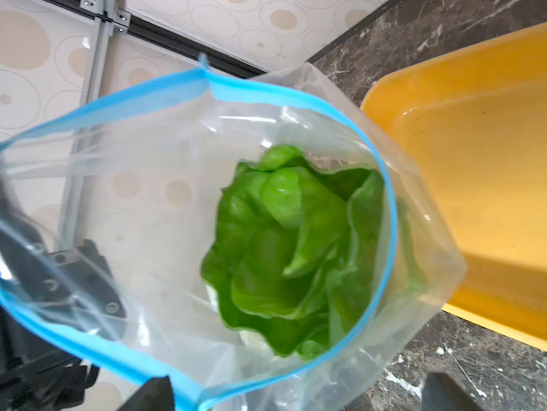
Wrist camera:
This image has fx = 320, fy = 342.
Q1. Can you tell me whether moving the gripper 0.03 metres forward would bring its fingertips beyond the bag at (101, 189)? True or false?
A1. false

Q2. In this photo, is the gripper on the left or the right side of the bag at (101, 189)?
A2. right

